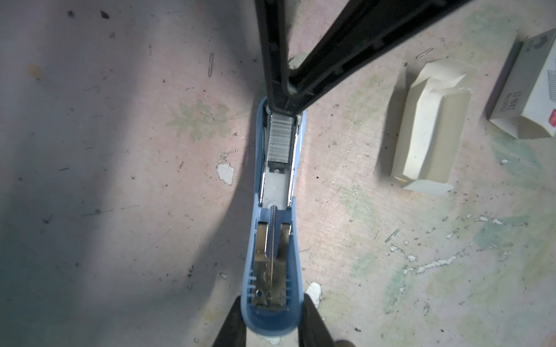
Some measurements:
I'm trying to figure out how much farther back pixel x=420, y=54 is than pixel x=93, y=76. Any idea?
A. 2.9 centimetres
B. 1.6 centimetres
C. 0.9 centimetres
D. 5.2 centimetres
A. 2.9 centimetres
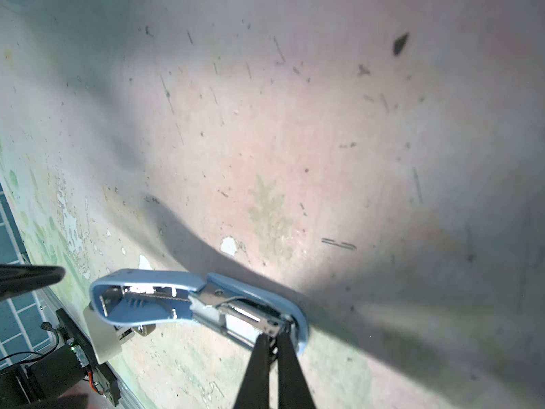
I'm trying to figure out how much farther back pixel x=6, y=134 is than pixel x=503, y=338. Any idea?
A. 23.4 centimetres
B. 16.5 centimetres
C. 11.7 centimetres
A. 23.4 centimetres
